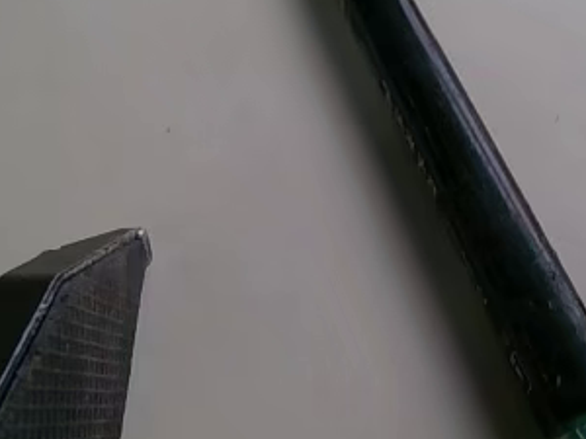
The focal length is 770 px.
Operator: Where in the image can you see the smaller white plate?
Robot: not in frame
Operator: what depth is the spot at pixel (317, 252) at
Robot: roughly 10.5 cm
